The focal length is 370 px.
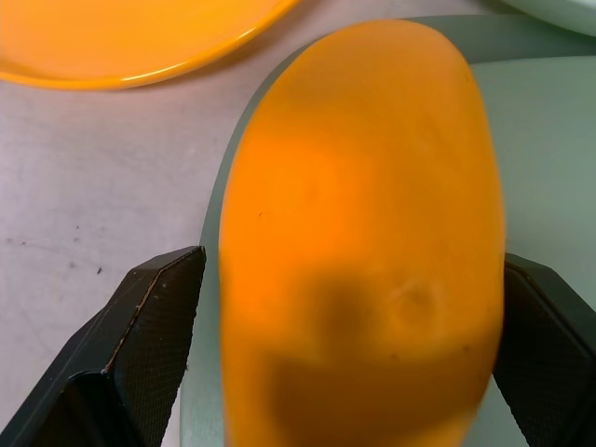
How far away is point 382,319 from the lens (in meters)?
0.06

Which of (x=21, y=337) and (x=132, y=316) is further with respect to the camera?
(x=21, y=337)

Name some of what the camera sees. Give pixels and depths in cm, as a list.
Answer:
- mango (362, 242): 6.8 cm

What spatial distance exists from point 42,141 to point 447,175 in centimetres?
15.8

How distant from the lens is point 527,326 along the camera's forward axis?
70mm

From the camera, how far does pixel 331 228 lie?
0.226 ft

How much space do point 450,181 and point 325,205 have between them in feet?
0.08

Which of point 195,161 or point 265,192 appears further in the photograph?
point 195,161

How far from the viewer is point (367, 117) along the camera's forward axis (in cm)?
7.3

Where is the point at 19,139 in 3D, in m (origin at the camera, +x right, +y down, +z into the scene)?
(-0.116, -0.036, 0.151)

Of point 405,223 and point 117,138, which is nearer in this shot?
point 405,223

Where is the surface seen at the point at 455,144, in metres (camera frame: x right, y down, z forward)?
(0.032, -0.016, 0.074)

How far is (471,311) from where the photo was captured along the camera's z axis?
2.61 inches

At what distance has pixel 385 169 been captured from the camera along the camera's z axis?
69 mm

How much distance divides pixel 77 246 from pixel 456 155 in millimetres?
134

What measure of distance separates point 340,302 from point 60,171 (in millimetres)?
135

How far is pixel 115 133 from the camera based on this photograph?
147 millimetres

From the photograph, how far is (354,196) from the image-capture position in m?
0.07
